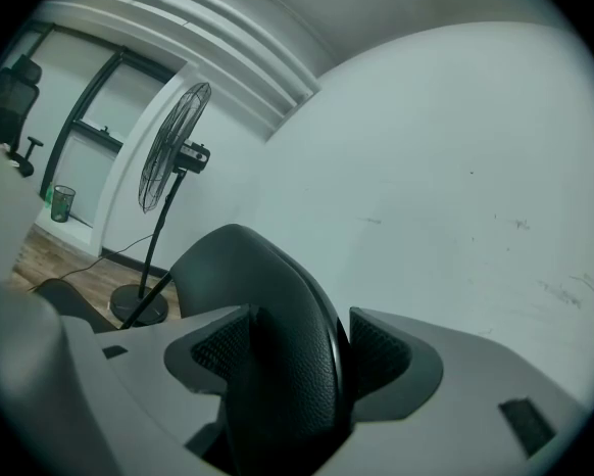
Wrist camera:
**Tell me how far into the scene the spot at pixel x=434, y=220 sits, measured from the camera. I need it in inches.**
roughly 8.6 in

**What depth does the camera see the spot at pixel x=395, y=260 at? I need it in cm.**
roughly 24.8 cm

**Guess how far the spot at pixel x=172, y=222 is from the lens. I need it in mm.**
roughly 1056 mm

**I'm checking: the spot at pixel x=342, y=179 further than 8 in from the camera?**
yes

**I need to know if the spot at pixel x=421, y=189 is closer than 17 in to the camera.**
yes

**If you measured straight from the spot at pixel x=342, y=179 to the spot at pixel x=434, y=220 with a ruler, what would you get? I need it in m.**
roughly 0.271 m

